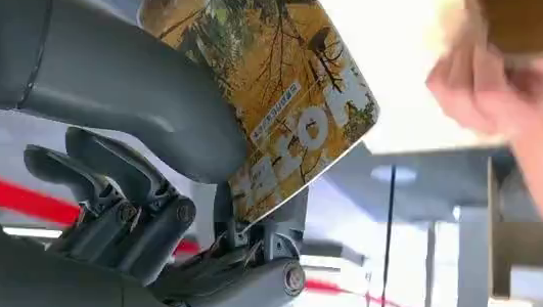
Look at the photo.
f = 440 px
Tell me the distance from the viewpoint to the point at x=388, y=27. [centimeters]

It's 36.1 cm away.

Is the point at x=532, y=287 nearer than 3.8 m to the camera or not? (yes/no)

yes

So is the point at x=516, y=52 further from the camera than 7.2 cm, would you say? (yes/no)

yes

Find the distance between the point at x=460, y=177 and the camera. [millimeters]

It's 2799 mm away.

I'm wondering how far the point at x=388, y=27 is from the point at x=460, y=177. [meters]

About 2.680 m apart.

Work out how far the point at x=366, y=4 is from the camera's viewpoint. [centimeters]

Depth: 34.1 cm.

